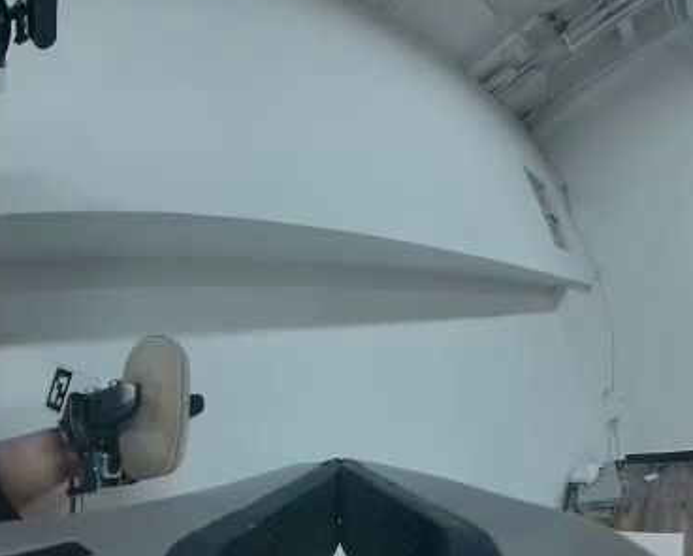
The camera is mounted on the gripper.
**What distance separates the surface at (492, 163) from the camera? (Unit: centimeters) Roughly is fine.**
135 cm

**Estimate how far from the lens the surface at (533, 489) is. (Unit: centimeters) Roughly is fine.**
93 cm

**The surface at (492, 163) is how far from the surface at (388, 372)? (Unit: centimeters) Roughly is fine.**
124 cm

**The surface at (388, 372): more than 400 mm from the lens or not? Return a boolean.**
True

